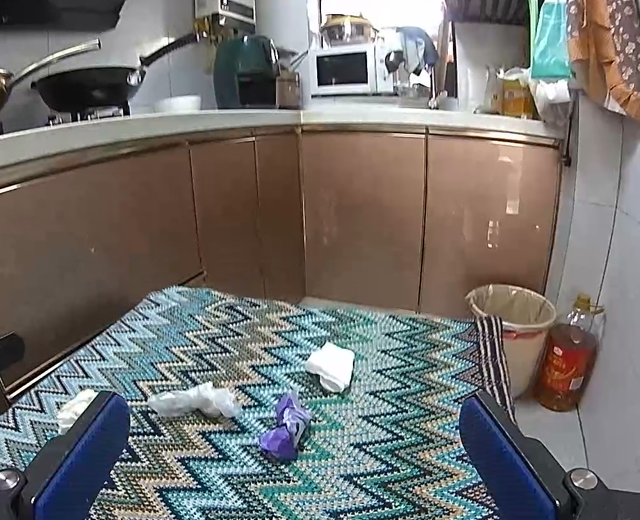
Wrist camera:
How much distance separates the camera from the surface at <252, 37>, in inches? around 52.8 inches
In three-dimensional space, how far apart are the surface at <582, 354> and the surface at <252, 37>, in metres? around 1.561 metres
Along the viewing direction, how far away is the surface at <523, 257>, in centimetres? around 121.4 centimetres
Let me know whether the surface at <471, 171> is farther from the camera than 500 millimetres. yes
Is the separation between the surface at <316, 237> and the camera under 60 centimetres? no
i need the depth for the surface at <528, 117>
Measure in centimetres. around 134.7 centimetres
